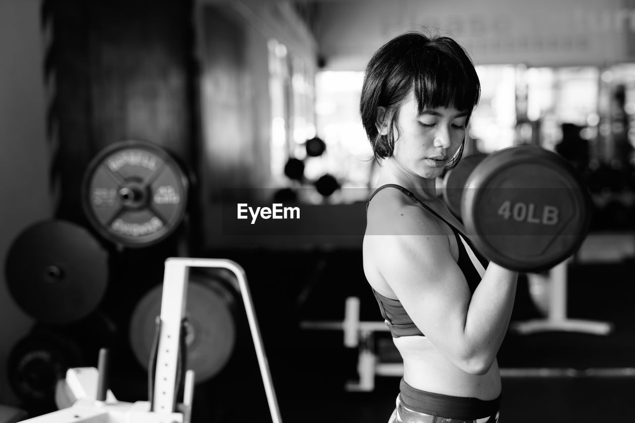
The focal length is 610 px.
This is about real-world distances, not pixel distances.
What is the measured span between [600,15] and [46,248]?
769 cm

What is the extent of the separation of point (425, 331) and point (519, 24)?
6819mm

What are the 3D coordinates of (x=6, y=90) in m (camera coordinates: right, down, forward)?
(-1.39, -0.54, 2.71)

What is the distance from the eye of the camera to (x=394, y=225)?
791 millimetres

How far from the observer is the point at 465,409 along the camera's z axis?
0.86 m

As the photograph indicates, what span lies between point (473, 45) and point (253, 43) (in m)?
2.32

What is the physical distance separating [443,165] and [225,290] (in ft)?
5.77

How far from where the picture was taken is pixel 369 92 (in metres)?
0.84

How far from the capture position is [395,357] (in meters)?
3.25

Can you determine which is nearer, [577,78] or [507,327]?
[507,327]

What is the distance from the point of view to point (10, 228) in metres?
2.76

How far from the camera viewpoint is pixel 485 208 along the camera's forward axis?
2.04 feet

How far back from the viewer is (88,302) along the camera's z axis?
2367mm

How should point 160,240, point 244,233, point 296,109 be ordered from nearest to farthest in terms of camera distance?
point 244,233 < point 160,240 < point 296,109

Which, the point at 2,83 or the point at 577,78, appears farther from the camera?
the point at 577,78

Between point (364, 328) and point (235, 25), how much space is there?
354 centimetres

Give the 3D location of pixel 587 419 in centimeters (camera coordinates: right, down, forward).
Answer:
(113, 88, 256)

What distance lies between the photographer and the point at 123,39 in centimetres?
334

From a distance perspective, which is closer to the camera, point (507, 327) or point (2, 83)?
point (507, 327)

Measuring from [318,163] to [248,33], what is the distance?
217 centimetres

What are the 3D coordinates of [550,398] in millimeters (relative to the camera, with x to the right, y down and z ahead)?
(1070, 861, 2793)

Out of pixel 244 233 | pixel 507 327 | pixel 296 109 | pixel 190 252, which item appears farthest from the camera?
pixel 296 109

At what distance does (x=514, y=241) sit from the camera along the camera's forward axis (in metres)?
0.62
